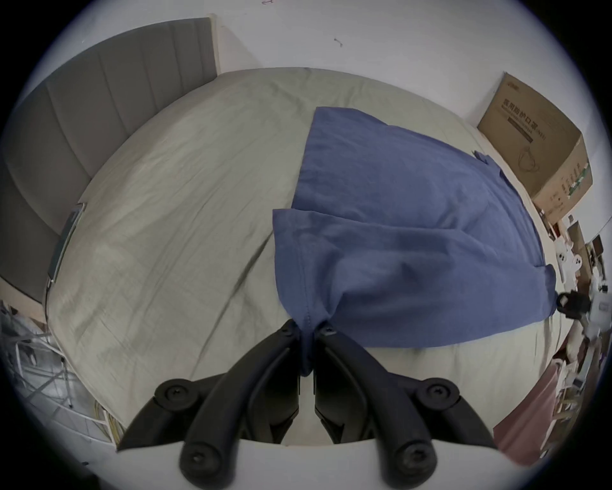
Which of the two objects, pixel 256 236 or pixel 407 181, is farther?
pixel 407 181

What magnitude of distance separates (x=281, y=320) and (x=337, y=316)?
4.1 centimetres

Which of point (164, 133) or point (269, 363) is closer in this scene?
point (269, 363)

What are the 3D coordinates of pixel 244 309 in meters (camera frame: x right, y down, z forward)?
(-0.046, 0.047, 0.125)

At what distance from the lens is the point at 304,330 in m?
0.097

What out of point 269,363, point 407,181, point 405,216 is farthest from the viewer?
point 407,181

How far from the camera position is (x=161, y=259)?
13.7cm

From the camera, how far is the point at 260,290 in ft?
0.434

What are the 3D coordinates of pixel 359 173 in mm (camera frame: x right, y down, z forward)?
(64, -88, 205)

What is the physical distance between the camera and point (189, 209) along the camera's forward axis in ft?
0.541

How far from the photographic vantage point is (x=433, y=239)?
0.160 metres

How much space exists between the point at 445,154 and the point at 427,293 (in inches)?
12.12

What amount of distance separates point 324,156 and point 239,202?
12.1 cm

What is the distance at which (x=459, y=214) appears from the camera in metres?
0.183

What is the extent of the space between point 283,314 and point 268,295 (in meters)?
0.019

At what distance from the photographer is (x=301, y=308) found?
11.5 centimetres

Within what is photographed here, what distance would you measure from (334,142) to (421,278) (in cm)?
20.7

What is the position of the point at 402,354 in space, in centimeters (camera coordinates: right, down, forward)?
(7.9, 8.9, 11.8)

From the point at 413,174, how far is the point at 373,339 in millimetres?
222

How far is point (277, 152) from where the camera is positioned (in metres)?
0.213

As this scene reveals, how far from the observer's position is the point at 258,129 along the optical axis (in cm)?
24.2

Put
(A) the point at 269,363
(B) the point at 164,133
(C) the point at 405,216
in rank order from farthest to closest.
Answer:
(B) the point at 164,133
(C) the point at 405,216
(A) the point at 269,363

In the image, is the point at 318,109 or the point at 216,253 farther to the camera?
the point at 318,109
